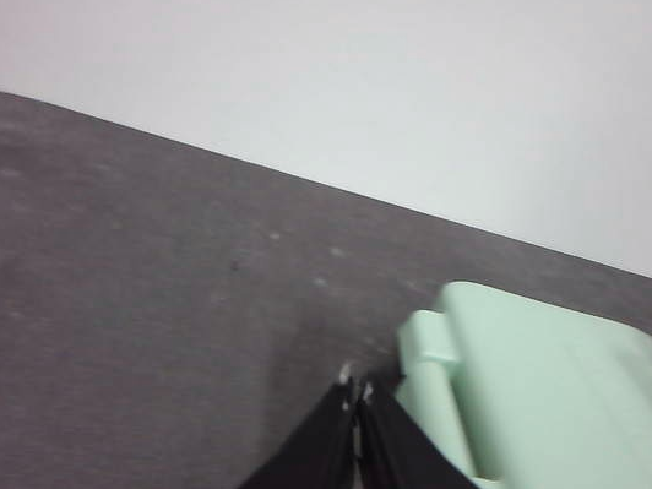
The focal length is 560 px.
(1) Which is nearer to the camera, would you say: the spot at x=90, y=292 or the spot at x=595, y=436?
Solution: The spot at x=595, y=436.
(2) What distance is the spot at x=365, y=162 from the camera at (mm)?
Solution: About 715 mm.
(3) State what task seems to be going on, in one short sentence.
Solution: The task isn't clear, as the gripper is just near a boxy item with nothing plainly being done to it.
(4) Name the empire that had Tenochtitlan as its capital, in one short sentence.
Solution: Tenochtitlan was the capital of the Aztec Empire.
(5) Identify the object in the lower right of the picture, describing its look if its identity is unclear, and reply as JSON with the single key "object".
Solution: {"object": "pale green object with a smooth, boxy shape"}
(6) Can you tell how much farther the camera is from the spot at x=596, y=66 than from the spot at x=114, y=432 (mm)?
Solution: About 364 mm.
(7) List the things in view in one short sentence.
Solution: In view are a dark grey-brown surface, a plain whitish background, a pale green boxy object and dark gripper tips at the bottom edge.
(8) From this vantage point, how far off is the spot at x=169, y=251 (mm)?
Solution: About 459 mm.
